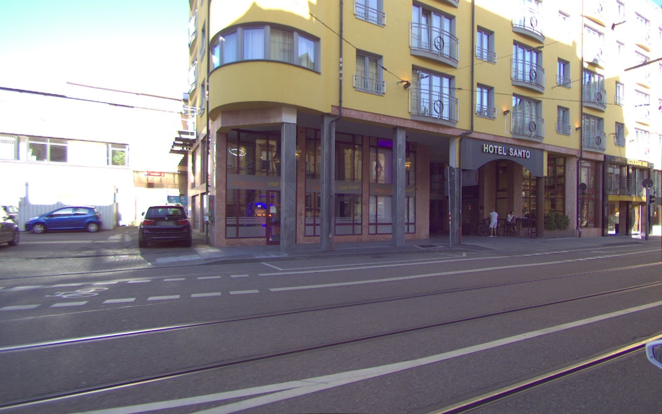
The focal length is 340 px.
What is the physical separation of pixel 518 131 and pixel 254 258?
15420 millimetres

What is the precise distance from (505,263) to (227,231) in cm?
1014

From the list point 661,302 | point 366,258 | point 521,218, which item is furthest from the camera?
point 521,218

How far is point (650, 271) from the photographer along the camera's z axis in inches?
343

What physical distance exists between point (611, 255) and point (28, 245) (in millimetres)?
21351

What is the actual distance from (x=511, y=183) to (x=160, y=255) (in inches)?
813

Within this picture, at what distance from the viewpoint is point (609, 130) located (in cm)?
2339

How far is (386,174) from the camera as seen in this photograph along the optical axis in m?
17.8

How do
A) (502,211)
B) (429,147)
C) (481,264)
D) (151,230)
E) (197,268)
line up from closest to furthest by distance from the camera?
(197,268) < (481,264) < (151,230) < (429,147) < (502,211)

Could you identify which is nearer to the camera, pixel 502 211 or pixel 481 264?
pixel 481 264

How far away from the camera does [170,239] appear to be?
12.9 meters

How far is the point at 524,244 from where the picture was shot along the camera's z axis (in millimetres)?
16039

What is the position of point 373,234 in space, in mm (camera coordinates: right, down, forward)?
(2055, 1239, 17346)

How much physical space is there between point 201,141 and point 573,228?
895 inches

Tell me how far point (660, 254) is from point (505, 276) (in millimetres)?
8940

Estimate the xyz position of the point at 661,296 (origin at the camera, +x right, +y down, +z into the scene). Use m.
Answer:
(5.87, 1.50, 6.08)

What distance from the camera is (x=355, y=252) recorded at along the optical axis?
12772 mm

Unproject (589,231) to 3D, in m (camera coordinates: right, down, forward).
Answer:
(16.85, 1.40, 22.33)

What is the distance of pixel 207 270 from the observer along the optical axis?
8.91 m

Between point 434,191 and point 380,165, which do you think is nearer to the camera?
point 380,165

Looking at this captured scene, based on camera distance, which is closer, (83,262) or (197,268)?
(197,268)

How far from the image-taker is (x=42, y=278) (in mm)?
7952

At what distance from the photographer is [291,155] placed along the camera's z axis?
1217 cm
